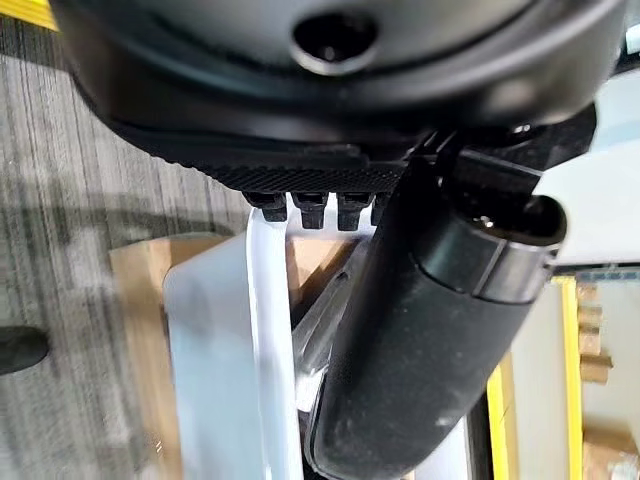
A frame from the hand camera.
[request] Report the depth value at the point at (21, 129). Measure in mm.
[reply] About 453 mm from the camera.
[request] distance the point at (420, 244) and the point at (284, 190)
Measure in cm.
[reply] I get 5.5 cm.
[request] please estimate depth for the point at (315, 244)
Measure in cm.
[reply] The point at (315, 244) sits about 39.5 cm away.
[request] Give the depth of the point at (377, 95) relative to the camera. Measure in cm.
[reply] Its depth is about 4.6 cm.
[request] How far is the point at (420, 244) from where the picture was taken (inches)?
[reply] Looks like 2.5 in.
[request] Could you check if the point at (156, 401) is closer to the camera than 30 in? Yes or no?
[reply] Yes.
